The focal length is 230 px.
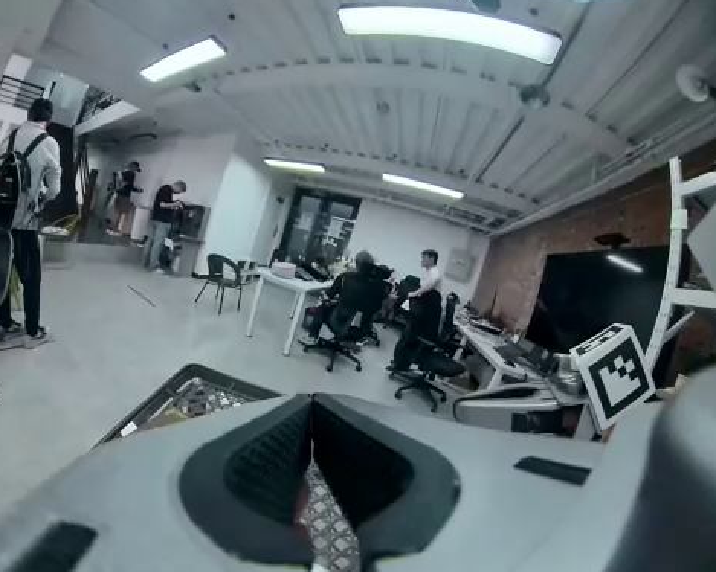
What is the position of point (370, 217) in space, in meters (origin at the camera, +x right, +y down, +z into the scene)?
(0.287, -1.467, 4.877)

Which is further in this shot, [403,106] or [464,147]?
[464,147]

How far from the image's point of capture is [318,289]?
7.751 ft

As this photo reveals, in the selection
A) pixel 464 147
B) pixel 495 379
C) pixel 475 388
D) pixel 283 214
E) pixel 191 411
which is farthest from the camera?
pixel 283 214

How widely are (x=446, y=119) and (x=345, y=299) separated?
2.225 meters

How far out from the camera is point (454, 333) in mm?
3373

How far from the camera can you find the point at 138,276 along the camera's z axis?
2.399m

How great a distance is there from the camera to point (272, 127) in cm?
309.1

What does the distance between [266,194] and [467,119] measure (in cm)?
399.2

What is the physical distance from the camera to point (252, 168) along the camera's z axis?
3877 millimetres

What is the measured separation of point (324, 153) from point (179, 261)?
3.170 meters

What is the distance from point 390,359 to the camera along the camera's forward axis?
3.167 m

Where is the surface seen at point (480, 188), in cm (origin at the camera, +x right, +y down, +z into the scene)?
(196.1, -149.7, 338.8)

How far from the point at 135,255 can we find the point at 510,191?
20.966 feet

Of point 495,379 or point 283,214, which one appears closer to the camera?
point 495,379

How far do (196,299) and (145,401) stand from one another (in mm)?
2697

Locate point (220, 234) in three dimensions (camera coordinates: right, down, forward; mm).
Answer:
(-2477, -965, 3656)

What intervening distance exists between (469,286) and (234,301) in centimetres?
451.1

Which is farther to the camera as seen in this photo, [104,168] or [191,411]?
[104,168]

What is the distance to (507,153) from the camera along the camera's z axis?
7.810 ft

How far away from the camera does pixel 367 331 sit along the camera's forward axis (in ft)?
7.956

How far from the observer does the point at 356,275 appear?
223.0cm

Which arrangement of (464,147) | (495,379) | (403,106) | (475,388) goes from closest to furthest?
(495,379) → (403,106) → (464,147) → (475,388)
